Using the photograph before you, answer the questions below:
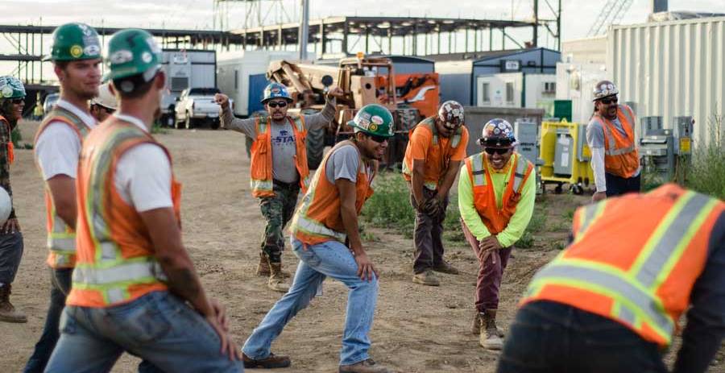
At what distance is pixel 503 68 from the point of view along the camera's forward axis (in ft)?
132

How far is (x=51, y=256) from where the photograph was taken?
5012 millimetres

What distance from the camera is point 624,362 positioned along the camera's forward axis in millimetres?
3211

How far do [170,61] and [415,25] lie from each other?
19.2 m

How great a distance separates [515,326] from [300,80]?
20979mm

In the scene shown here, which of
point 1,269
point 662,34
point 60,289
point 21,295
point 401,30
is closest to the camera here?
point 60,289

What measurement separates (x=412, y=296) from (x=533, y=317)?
21.9 ft

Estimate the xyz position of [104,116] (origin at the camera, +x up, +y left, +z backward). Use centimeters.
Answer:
(45, 165, -680)

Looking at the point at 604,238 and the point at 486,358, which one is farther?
the point at 486,358

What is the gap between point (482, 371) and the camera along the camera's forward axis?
716cm

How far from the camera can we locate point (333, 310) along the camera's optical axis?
925cm

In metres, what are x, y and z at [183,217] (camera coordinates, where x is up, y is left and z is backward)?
(-0.47, 2.73, -16.19)

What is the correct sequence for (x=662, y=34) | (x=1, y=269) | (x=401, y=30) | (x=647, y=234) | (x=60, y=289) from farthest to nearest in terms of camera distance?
(x=401, y=30)
(x=662, y=34)
(x=1, y=269)
(x=60, y=289)
(x=647, y=234)

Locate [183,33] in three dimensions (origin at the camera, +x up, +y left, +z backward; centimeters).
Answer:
(938, 1099, -6512)

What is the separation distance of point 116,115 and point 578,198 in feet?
47.5

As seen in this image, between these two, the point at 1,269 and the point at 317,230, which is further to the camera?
the point at 1,269

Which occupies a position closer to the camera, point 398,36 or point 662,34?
point 662,34

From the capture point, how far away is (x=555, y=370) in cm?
329

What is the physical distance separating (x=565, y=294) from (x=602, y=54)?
24937 mm

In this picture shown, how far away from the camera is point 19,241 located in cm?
809

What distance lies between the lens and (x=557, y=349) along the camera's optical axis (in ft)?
10.6

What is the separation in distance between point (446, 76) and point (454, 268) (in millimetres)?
30643

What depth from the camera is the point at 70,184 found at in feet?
16.1
